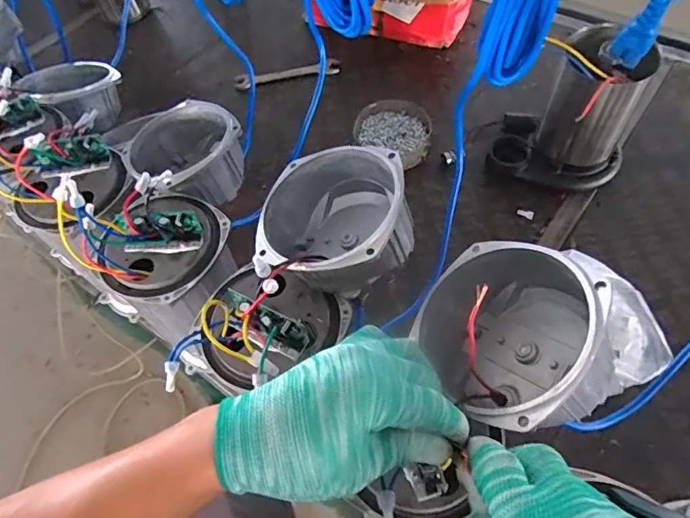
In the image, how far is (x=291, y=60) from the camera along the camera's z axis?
114.3cm

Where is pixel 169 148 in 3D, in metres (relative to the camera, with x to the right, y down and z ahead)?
(-0.231, -0.145, 0.619)

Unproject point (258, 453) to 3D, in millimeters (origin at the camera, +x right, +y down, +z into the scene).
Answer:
(-48, 108, 262)

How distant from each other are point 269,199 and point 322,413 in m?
0.240

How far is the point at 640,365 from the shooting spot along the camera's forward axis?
592 millimetres

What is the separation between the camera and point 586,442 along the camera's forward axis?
0.578 meters

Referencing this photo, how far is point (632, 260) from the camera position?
699mm

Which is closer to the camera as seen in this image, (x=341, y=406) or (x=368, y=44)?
(x=341, y=406)

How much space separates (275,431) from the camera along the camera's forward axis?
0.263m

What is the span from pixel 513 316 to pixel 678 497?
1.143ft

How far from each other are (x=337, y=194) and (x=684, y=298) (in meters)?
0.519

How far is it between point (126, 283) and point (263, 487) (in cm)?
29.8

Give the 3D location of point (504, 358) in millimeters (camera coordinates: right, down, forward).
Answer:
(136, 85, 404)

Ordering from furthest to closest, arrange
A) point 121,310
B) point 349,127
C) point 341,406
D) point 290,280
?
point 349,127
point 121,310
point 290,280
point 341,406

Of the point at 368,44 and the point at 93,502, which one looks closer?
the point at 93,502

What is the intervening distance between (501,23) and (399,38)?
62.2 cm

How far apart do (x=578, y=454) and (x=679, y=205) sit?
0.436 meters

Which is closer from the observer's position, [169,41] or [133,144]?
[133,144]

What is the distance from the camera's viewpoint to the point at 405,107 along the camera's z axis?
0.887m

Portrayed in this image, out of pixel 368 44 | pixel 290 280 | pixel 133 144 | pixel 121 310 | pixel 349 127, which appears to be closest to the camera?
pixel 290 280

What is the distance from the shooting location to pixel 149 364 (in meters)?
1.606

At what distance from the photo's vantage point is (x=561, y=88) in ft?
2.269

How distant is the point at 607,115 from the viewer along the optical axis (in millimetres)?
685
